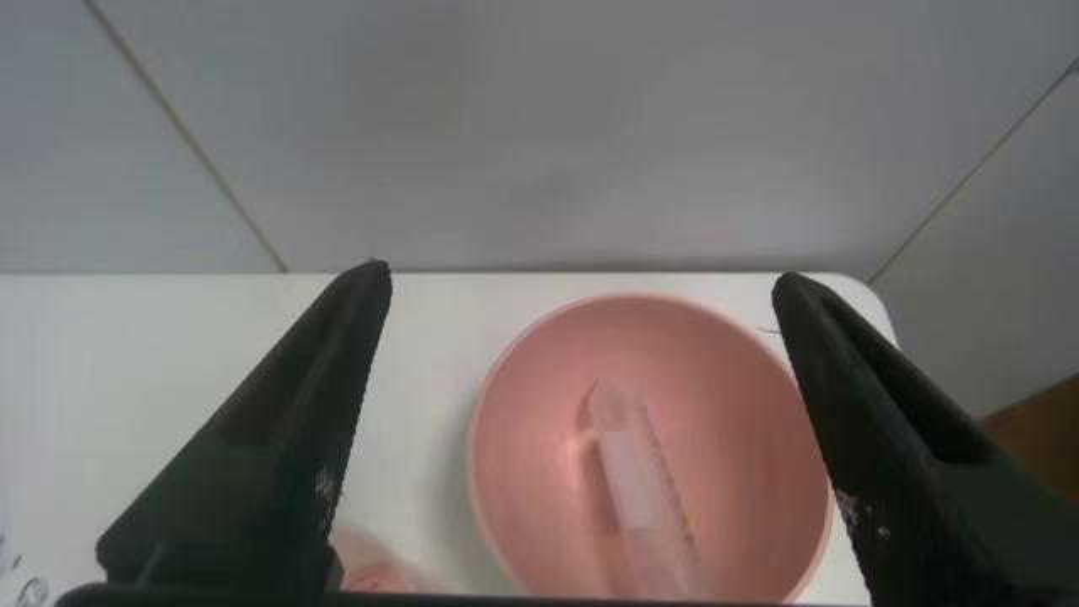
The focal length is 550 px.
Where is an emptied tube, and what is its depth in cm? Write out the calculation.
Pixel: (633, 481)
Opposite edges: (612, 503), (674, 486)
Size in the image = √((674 − 612)² + (503 − 486)²) = 64 px
Physical size ≈ 3.3 cm
Distance = focal length × physical size ÷ size in the image = 550 × 3.3 ÷ 64 = 28.4 cm
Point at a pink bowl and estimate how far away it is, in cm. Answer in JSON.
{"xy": [504, 440], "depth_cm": 25.0}
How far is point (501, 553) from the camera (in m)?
0.206
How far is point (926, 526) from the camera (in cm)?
7.4
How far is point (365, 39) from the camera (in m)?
0.218
